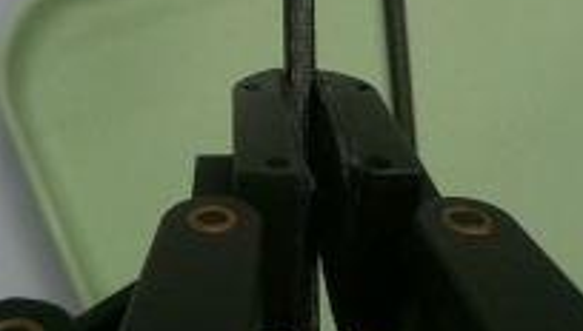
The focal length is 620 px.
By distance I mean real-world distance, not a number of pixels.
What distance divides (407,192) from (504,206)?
15.0cm

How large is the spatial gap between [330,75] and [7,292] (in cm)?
10.5

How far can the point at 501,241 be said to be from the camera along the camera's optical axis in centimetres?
7.4

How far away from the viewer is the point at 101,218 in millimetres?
164

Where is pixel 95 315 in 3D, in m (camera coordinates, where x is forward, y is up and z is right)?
(0.070, -0.017, -0.022)

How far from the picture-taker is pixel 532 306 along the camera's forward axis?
0.210ft

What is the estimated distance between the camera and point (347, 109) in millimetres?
94

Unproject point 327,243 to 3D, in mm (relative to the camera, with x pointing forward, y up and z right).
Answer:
(89, -11, 5)

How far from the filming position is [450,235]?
7.5cm

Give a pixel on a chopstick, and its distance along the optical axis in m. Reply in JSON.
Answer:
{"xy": [398, 41], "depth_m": 0.214}

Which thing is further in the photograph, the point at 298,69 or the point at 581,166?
the point at 581,166

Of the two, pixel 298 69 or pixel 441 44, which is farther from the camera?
pixel 441 44

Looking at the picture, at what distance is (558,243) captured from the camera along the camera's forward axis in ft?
0.740

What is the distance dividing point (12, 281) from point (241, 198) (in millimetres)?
105

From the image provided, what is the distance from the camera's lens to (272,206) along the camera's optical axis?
0.079 m

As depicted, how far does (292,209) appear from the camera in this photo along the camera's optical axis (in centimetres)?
7.9

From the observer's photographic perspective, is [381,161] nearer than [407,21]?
Yes

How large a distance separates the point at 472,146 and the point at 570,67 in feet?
0.205
